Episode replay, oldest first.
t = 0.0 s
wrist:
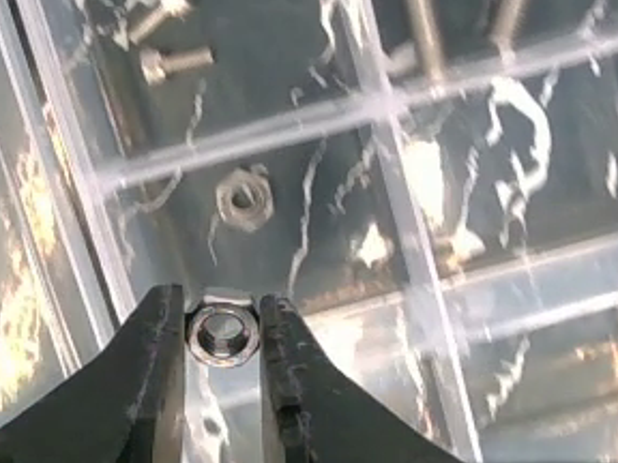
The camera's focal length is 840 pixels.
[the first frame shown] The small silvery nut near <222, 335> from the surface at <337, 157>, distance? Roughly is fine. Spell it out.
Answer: seven centimetres
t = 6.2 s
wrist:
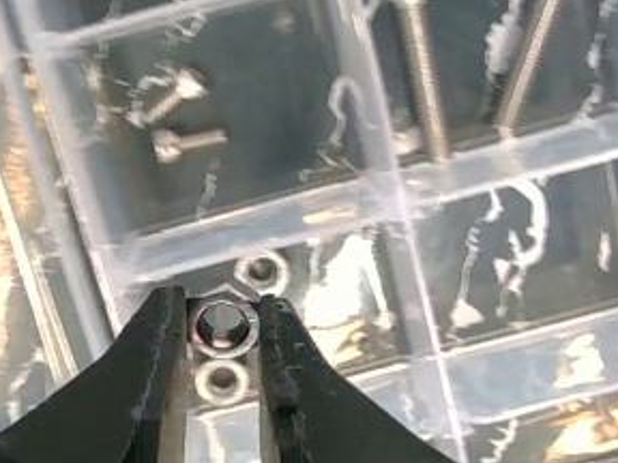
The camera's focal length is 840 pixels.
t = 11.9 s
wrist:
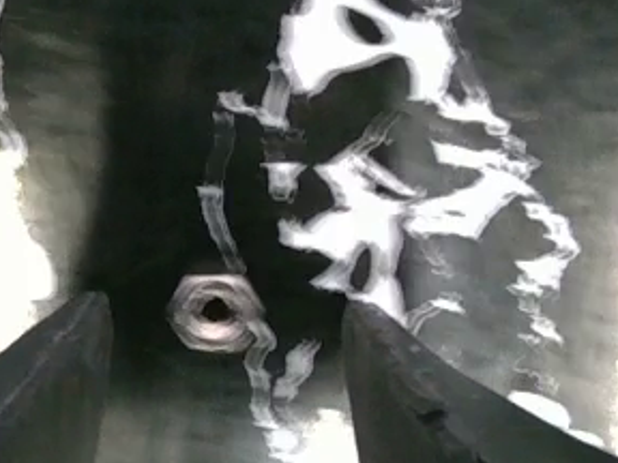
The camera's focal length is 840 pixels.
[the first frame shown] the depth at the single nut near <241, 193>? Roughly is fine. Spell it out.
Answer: twenty-one centimetres
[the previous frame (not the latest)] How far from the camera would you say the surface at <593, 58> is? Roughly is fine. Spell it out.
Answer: twenty-one centimetres
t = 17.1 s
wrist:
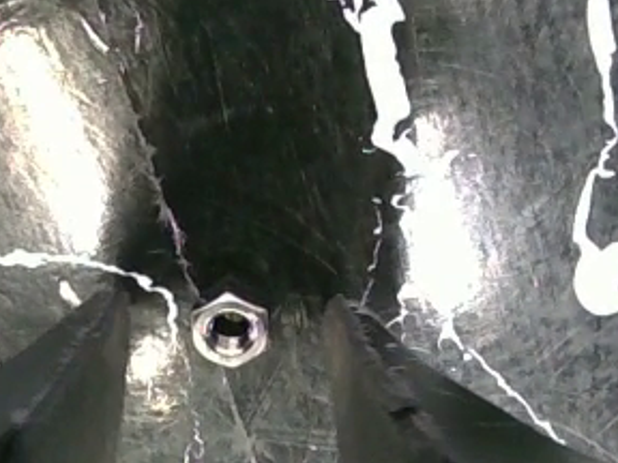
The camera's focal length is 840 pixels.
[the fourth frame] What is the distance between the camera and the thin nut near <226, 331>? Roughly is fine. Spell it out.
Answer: sixteen centimetres
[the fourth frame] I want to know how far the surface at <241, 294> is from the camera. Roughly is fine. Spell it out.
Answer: fifteen centimetres
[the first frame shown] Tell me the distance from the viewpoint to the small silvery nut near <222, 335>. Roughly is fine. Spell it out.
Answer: fifteen centimetres
